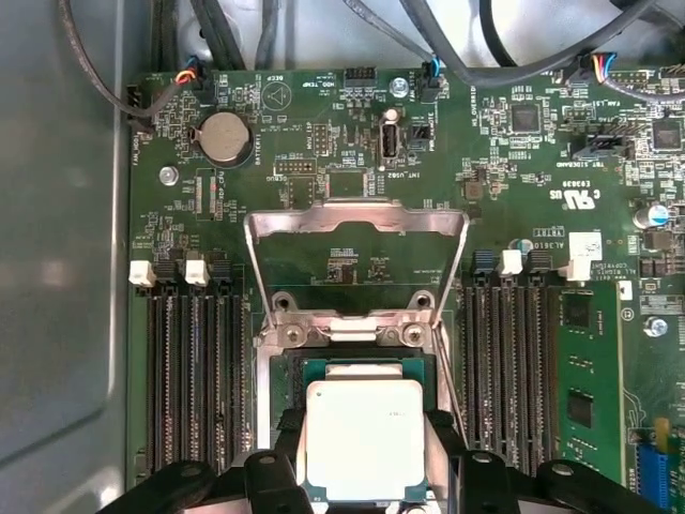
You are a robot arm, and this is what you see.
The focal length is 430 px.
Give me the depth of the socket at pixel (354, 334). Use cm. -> Around 16.2 centimetres.
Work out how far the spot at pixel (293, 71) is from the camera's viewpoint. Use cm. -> Around 17.5 centimetres.
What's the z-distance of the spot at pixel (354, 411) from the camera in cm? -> Around 15.7 centimetres.
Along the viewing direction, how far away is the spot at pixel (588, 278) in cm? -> Around 14.9 centimetres.
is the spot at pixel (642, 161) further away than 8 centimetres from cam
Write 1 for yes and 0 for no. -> 1
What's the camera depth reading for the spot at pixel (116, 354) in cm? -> Around 16.3 centimetres.
